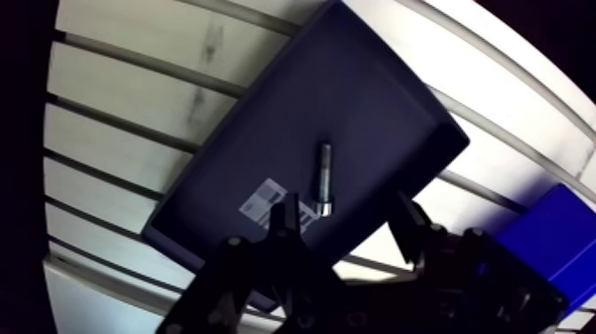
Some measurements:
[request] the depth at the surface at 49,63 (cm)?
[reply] 20.1 cm
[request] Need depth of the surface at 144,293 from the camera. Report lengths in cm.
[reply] 30.6 cm
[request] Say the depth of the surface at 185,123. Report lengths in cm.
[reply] 22.5 cm
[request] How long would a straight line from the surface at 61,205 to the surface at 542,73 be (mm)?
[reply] 424 mm
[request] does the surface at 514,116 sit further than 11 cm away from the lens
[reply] Yes
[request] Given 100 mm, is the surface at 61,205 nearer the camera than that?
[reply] No
